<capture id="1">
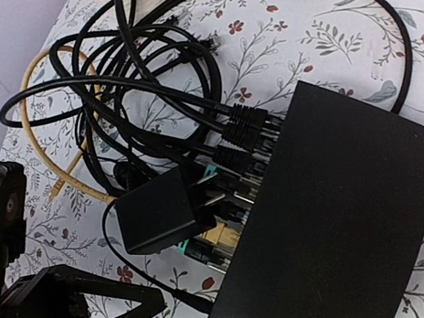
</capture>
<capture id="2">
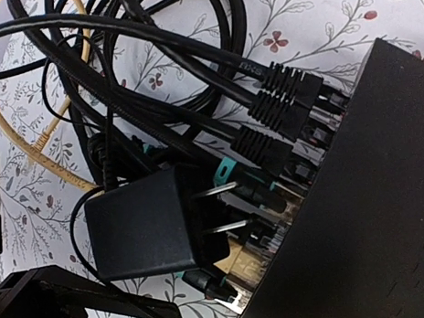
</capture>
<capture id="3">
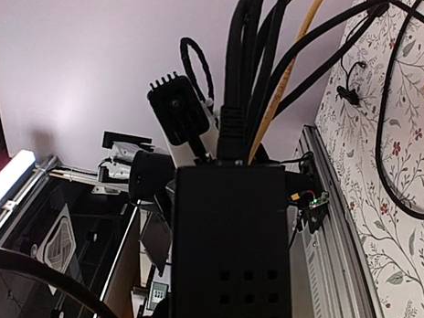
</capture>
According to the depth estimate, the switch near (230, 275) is 2.7 inches from the camera.
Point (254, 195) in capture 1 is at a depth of 6.8 inches.
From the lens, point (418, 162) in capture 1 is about 5.9 inches away.
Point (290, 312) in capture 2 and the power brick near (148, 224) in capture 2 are 2.3 inches apart.
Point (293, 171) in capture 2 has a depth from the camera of 4.3 inches.
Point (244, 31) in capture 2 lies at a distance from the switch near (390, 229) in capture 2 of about 5.4 inches.
